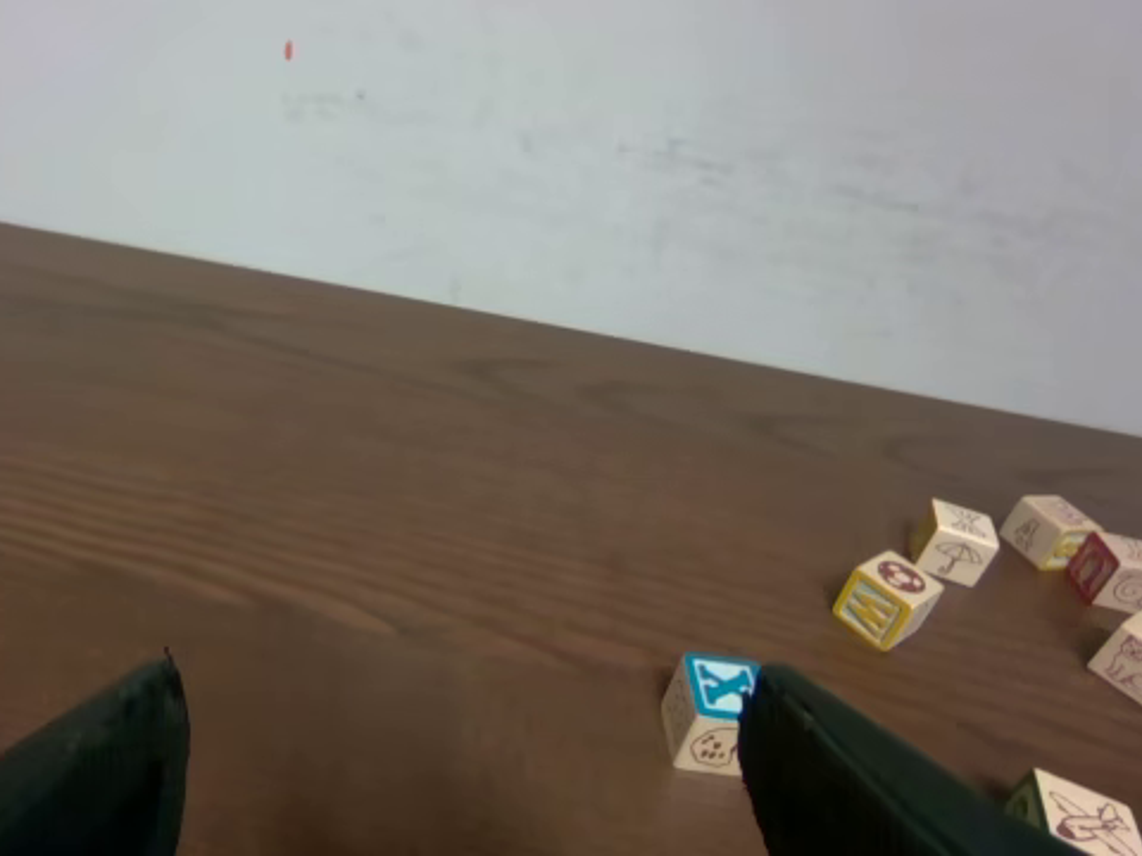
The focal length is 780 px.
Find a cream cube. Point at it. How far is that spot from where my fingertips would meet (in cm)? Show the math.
Where the fingertips would meet: pixel (458, 703), depth ~ 9.5 cm
Cream cube: pixel (1045, 526), depth ~ 42.2 cm
Ahead = object depth - fingertip depth = 42.2 - 9.5 = 32.7 cm
Right of the fingertips ~ 32.0 cm
Down from the fingertips ~ 2.0 cm
Straight-line distance = sqrt(ahead**2 + right**2 + down**2) = sqrt(32.7**2 + 32.0**2 + 2.0**2) = 45.8 cm
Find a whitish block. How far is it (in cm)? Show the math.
Location: (712, 681)
Opposite edges: (694, 769), (716, 657)
Apparent span = sqrt((716 - 694)**2 + (769 - 657)**2) = 114 px
Actual span ~ 4.1 cm
Depth = focal length * actual span / apparent span = 780 * 4.1 / 114 = 28.1 cm
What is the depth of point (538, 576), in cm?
36.4
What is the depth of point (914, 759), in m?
0.069
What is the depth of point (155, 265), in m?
0.603
